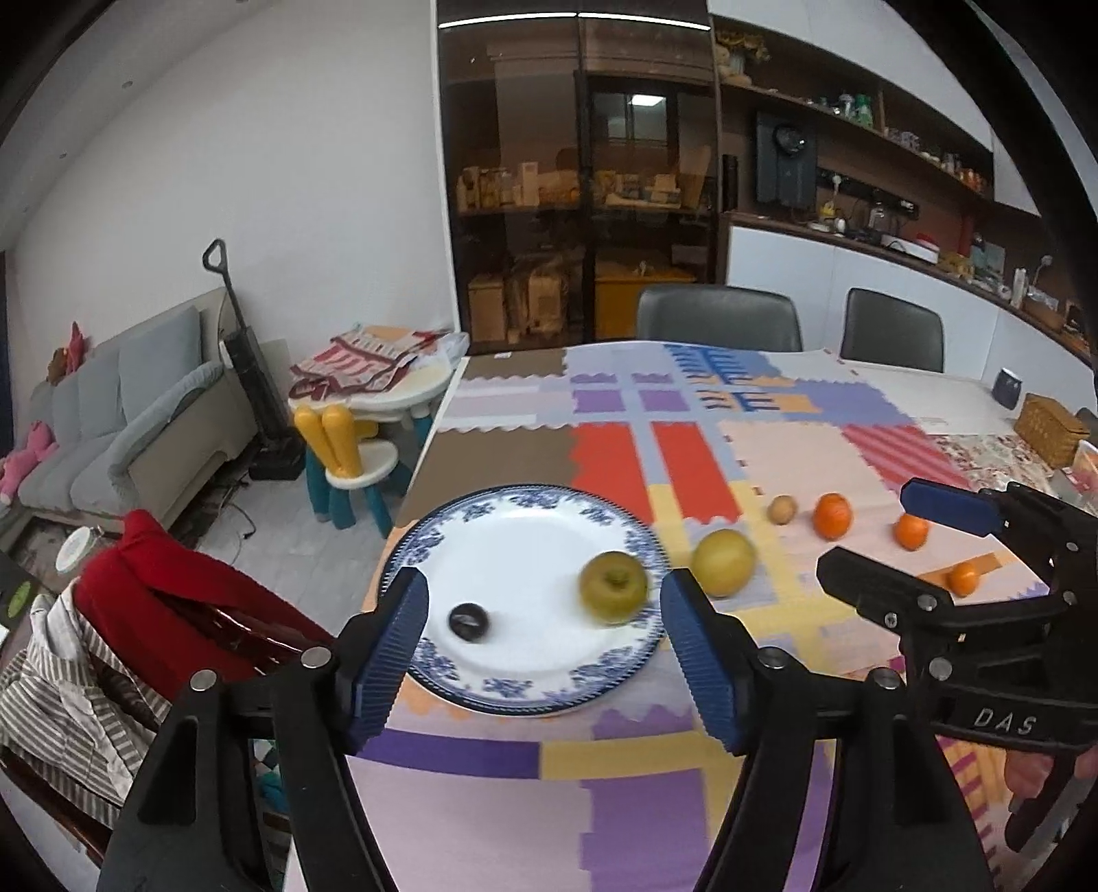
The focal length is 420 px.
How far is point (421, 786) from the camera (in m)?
0.183
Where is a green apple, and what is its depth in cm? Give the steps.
Location: (613, 587)
Opposite edges: (577, 590), (649, 586)
Span in the image = sqrt((649 - 577)^2 + (590 - 586)^2) = 72 px
Actual span: about 4.6 cm
Distance from the camera = focal length * actual span / span in the image = 420 * 4.6 / 72 = 26.8 cm
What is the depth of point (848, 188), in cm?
110.7
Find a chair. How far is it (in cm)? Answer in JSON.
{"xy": [254, 636], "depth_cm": 29.7}
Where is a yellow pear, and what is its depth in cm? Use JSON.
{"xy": [722, 563], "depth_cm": 26.7}
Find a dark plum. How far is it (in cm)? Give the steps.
Location: (469, 621)
Opposite edges: (453, 607), (484, 636)
Span in the image = sqrt((484 - 453)^2 + (636 - 607)^2) = 42 px
Actual span: about 2.7 cm
Distance from the camera = focal length * actual span / span in the image = 420 * 2.7 / 42 = 27.0 cm
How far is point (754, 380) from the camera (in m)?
0.597
